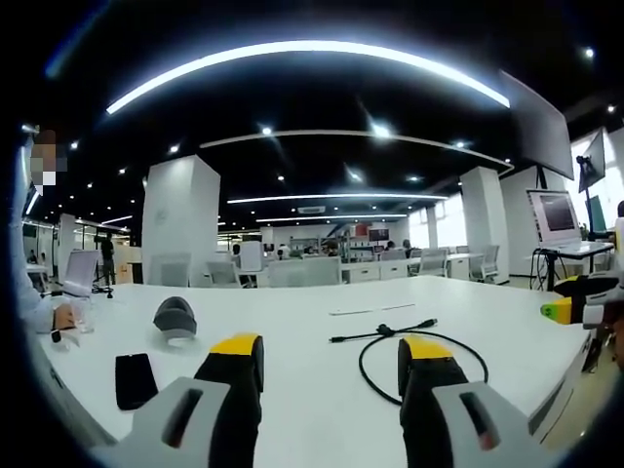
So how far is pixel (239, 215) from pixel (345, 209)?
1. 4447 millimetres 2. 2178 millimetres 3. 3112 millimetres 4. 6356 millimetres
3.
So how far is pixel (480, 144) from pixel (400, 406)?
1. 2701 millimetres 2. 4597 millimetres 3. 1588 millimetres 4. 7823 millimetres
2.
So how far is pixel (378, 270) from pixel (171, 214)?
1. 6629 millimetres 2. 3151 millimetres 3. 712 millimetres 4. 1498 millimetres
2.
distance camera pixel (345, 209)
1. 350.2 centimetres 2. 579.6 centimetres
2.
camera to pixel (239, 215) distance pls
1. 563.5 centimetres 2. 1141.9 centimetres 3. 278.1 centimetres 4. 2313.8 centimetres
1.
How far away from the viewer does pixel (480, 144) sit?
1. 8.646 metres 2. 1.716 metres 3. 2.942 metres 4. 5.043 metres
3.
